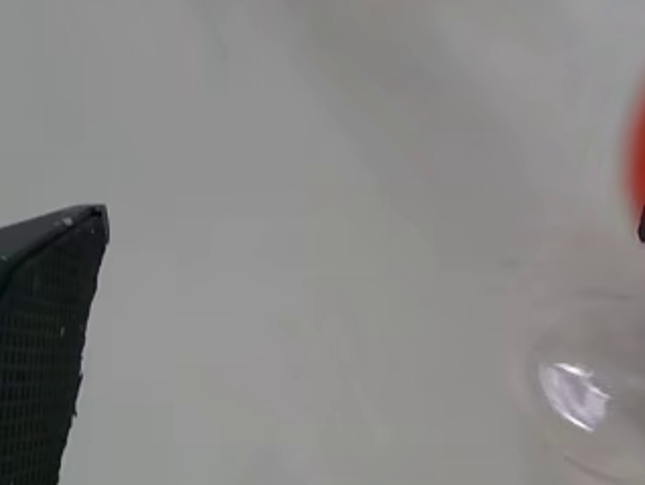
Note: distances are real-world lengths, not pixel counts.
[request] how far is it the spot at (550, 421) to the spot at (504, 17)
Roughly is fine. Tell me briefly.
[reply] Around 8 in.
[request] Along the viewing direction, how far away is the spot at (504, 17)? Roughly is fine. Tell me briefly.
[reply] Close to 14 in.
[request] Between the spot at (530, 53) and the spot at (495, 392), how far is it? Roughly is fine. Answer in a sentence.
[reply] The distance is about 6 in.
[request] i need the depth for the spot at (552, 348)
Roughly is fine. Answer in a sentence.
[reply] I'd estimate 11 in.
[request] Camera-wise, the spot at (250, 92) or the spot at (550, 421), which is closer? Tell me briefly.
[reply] The spot at (550, 421), it seems.
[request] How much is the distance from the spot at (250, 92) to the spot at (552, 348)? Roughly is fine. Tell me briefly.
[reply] Approximately 6 in.
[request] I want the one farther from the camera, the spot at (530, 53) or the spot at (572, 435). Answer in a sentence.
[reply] That would be the spot at (530, 53).
